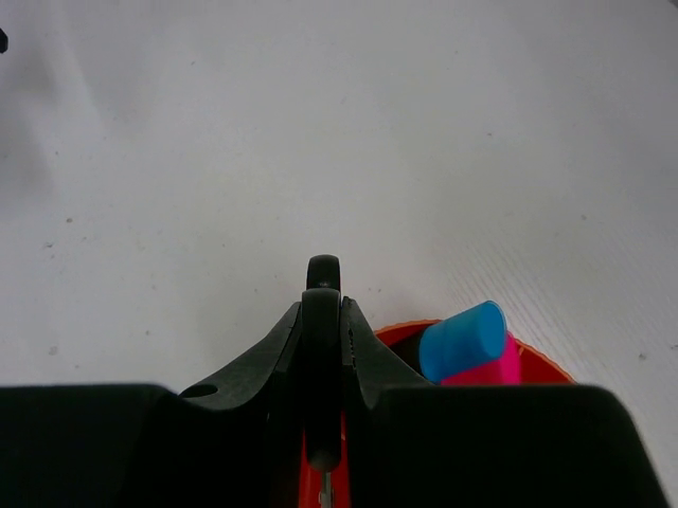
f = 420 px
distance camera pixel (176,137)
35.5 centimeters

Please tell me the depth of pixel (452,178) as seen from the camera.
30.1 centimeters

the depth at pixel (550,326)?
26.6 centimeters

